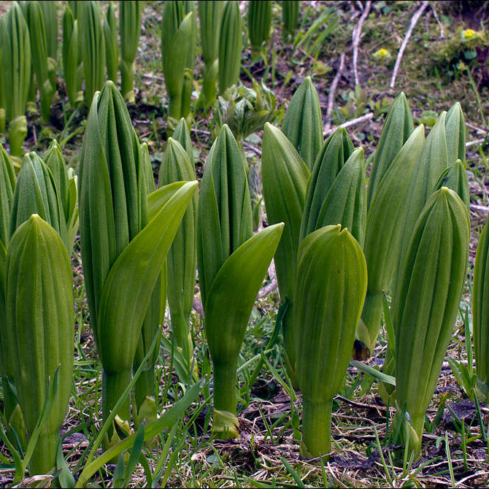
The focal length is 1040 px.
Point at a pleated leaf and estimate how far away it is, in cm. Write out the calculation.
Location: (430, 303)
Endpoints: (409, 449), (447, 188)
Span in the image = √((447 − 409)² + (449 − 188)²) = 264 px
Actual span ≈ 16.2 cm
Depth = focal length × actual span ÷ span in the image = 1040 × 16.2 ÷ 264 = 63.8 cm
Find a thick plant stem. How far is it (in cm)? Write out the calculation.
Location: (225, 400)
Endpoints: (224, 362), (225, 439)
Span in the image = √((225 − 224)² + (439 − 362)²) = 77 px
Actual span ≈ 5.3 cm
Depth = focal length × actual span ÷ span in the image = 1040 × 5.3 ÷ 77 = 71.6 cm
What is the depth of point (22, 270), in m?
0.604
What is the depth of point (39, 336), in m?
0.621
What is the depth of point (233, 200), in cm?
68.8
